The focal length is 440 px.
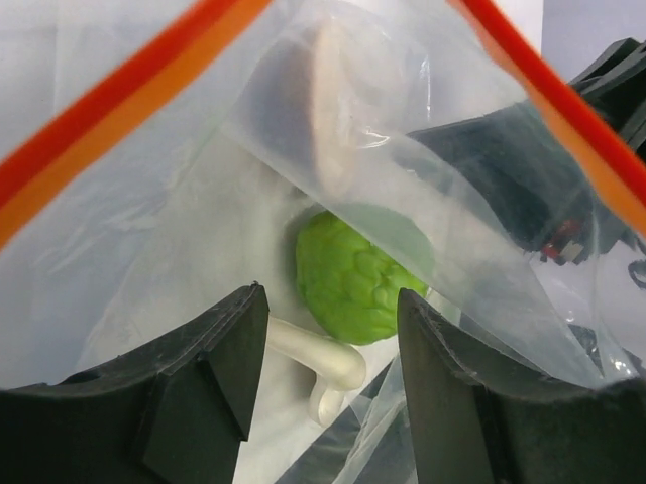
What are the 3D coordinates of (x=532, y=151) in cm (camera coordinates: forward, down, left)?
(19.6, -4.2, -9.6)

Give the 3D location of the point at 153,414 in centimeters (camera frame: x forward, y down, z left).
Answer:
(6.6, 2.6, 2.5)

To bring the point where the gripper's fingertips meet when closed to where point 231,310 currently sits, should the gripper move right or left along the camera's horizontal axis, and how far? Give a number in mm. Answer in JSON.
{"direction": "left", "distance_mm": 27}

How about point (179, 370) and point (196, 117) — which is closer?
point (179, 370)

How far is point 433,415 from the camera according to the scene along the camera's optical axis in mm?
82

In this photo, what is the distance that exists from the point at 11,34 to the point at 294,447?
0.793ft

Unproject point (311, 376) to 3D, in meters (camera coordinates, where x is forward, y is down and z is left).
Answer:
(0.268, 0.083, 0.007)

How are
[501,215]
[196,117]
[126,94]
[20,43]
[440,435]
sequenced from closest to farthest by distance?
1. [440,435]
2. [20,43]
3. [126,94]
4. [196,117]
5. [501,215]

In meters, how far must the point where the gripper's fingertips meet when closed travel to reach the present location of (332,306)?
0.071

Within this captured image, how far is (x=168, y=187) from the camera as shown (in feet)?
0.581

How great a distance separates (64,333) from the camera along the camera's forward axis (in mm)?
158

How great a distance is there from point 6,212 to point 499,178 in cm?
19.5

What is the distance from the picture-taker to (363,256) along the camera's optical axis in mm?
214

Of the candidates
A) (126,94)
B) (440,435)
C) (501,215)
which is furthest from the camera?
(501,215)

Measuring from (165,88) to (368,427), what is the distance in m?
0.267

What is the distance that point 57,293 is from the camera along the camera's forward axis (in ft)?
0.505

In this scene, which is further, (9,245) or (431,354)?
(9,245)

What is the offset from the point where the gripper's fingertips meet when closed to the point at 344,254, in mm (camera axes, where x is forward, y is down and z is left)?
(64, -12, -8)

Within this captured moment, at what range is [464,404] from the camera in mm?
60

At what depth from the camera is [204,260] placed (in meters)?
0.196

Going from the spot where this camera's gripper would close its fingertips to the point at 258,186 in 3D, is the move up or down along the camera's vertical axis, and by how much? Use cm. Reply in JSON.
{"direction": "up", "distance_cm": 4.5}

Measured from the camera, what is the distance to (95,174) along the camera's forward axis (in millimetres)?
156

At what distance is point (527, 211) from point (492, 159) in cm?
3.0

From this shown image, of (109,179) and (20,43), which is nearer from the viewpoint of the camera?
(20,43)

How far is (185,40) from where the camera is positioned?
0.172 m

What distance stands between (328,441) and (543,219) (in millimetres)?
198

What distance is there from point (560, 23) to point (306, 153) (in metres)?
0.438
